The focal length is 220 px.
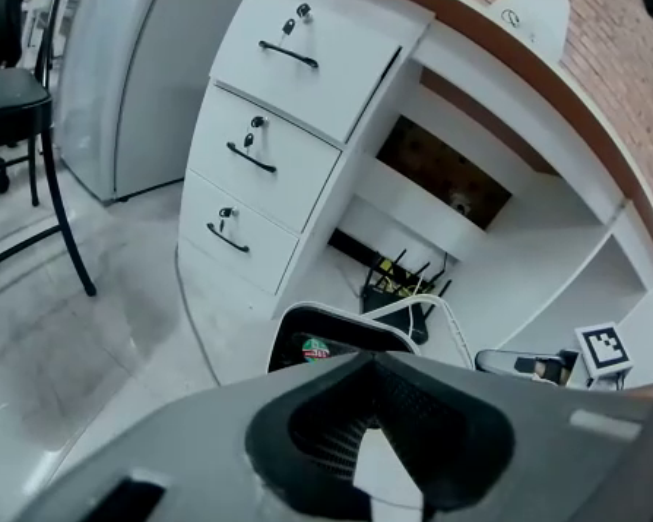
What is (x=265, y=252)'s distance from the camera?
0.475m

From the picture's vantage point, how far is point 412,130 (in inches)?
27.69

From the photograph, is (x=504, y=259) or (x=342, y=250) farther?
(x=342, y=250)

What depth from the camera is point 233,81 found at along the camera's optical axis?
0.312 m

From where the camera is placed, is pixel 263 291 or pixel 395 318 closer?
pixel 263 291

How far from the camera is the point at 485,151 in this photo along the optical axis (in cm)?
54.6

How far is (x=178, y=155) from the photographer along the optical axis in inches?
28.15

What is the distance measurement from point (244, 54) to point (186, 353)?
0.567 metres

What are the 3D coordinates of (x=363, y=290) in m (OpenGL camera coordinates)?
(0.133, -0.110, -0.811)

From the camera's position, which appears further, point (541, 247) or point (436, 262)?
point (436, 262)

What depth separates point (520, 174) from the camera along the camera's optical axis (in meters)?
0.532

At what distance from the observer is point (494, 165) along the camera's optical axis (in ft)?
1.824

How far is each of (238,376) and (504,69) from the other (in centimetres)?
73.8

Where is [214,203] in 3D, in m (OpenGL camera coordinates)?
(-0.244, 0.118, -0.457)

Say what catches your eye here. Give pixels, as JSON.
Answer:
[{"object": "container", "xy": [298, 310]}]

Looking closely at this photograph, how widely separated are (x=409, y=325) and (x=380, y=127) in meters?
0.620

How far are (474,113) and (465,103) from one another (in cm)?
4.9

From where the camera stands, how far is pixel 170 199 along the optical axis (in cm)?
73.7
